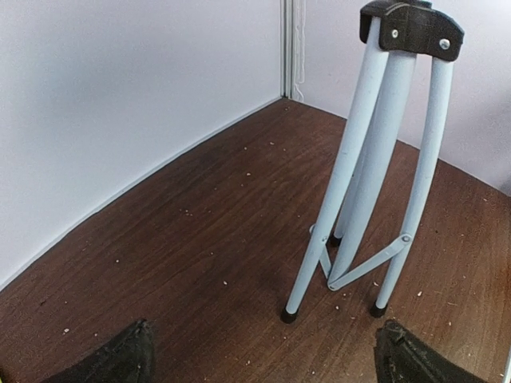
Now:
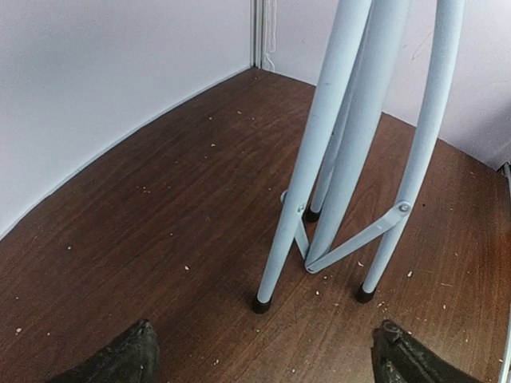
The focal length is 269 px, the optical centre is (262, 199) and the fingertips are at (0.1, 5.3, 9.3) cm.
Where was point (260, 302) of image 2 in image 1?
[288, 313]
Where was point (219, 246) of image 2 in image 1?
[253, 265]
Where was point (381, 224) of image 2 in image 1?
[388, 251]
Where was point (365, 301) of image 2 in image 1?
[378, 316]
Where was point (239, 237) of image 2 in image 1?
[272, 258]
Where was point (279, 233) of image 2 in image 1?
[306, 258]
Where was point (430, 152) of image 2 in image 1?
[425, 198]
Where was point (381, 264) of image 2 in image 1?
[390, 284]
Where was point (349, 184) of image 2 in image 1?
[363, 219]
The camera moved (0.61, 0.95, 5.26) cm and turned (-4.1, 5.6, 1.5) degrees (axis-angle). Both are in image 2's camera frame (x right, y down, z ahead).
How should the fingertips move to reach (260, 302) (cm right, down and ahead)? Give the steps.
In image 1: (288, 313)
Lens distortion: too large to triangulate
Depth ≈ 25.2 cm
Right of the camera ≈ -0.2 cm
Down from the camera ≈ 10.2 cm
Offset = (right, down, depth) - fingertips = (-0.2, 10.2, 25.2) - (0.1, 5.3, 9.3) = (-0.3, 4.9, 15.9) cm
Between the fingers? no
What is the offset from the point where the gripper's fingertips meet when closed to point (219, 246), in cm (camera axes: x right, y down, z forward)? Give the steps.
In image 1: (253, 265)
Lens distortion: small
Corrected for the turn = (253, 265) rotated by (4.1, -5.6, -1.5) degrees = (228, 246)
Disparity in x = 228 - 219 = 9 px, too small to triangulate
Depth ≈ 31.9 cm
Right of the camera = (x - centre x) · depth / focal length = (219 - 262) · 31.9 / 269 = -5.1 cm
Down from the camera = (y - centre y) · depth / focal length = (246 - 199) · 31.9 / 269 = 5.6 cm
Offset = (right, down, depth) - fingertips = (-5.1, 5.6, 31.9) - (0.1, 5.3, 9.3) = (-5.2, 0.3, 22.6) cm
Between the fingers? no
